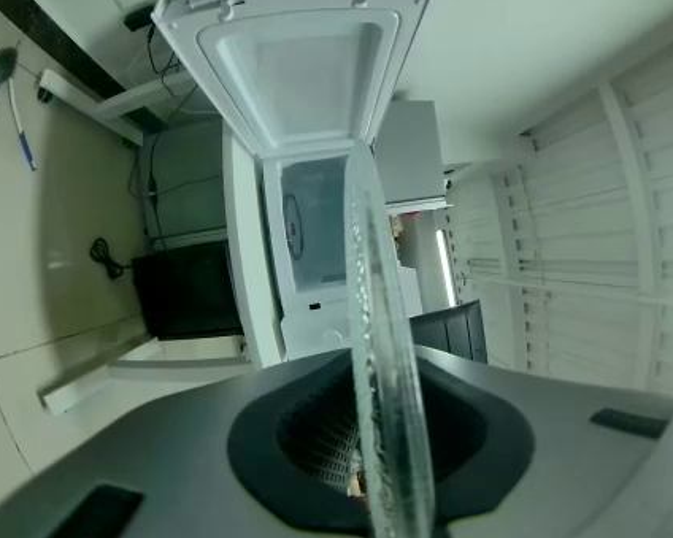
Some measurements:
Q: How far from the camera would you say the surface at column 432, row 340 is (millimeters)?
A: 1294
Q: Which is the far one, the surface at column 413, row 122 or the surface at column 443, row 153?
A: surface at column 443, row 153
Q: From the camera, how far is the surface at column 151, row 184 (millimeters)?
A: 951
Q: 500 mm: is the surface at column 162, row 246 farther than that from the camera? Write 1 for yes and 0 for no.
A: 1
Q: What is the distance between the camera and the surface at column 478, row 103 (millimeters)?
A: 1127
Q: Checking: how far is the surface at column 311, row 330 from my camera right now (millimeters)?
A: 487
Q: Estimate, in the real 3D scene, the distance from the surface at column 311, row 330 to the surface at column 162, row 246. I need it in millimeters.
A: 946
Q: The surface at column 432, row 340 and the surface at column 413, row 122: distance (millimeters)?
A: 1185
